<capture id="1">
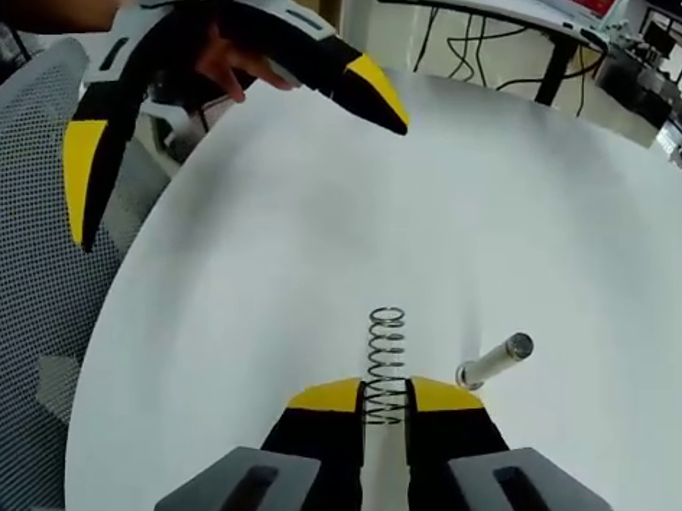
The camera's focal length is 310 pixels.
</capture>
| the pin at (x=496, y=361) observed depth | 11.1 cm |
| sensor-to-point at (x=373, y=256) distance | 19.5 cm |
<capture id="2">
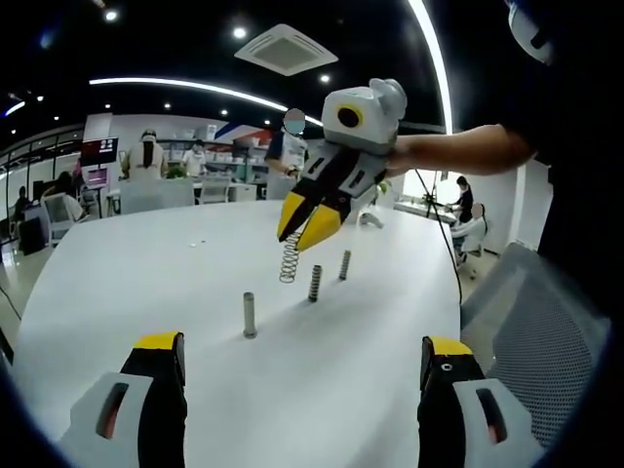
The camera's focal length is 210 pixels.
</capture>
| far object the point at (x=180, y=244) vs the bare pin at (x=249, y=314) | the point at (x=180, y=244) |
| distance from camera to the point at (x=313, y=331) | 24.4 cm |
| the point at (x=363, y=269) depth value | 44.7 cm |
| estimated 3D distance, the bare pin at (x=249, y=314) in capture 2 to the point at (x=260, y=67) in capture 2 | 403.5 cm |
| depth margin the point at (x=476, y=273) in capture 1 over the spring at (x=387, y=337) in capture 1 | 2.5 cm |
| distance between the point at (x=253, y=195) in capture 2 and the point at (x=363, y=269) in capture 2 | 324.2 cm |
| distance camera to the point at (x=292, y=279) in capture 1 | 18.5 cm |
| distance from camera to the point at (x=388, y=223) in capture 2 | 107.3 cm |
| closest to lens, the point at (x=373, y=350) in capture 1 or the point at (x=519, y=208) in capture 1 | the point at (x=373, y=350) in capture 1 |
